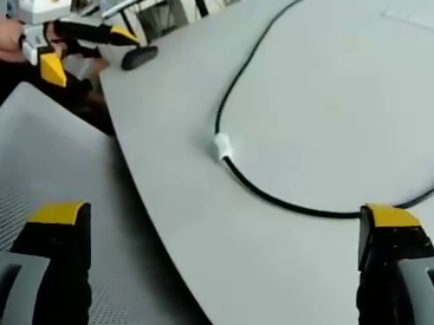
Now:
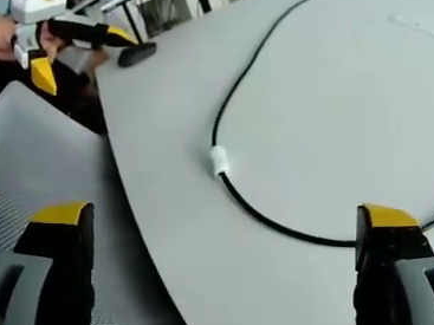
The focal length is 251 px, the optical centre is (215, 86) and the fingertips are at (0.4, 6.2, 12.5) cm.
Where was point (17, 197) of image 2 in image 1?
[26, 197]
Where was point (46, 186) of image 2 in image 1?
[55, 185]
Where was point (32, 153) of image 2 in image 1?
[43, 152]
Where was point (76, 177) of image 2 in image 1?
[85, 177]
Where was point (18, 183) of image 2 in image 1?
[27, 183]
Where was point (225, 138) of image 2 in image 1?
[227, 127]
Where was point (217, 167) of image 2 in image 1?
[221, 152]
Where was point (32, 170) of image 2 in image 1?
[42, 170]
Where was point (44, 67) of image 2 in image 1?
[53, 61]
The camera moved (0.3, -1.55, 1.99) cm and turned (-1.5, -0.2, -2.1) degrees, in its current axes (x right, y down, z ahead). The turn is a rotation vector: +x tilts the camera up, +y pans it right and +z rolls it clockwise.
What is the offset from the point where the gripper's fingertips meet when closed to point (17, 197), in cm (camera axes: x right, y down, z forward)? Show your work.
Match in image 1: (26, 197)
Lens distortion: too large to triangulate
Estimated depth ≈ 18.2 cm
Right of the camera ≈ -20.9 cm
Down from the camera ≈ 11.7 cm
From the fingertips = (right, down, depth) − fingertips = (-20.9, 11.7, 18.2) − (0.4, 6.2, 12.5) = (-21.3, 5.5, 5.7) cm
Would the fingertips close on that exact spot? no
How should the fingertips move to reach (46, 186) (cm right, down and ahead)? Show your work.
Match in image 1: (55, 185)
Lens distortion: too large to triangulate
Estimated depth ≈ 23.1 cm
Right of the camera ≈ -20.1 cm
Down from the camera ≈ 11.8 cm
From the fingertips = (right, down, depth) − fingertips = (-20.1, 11.8, 23.1) − (0.4, 6.2, 12.5) = (-20.5, 5.6, 10.6) cm
Would the fingertips close on that exact spot? no
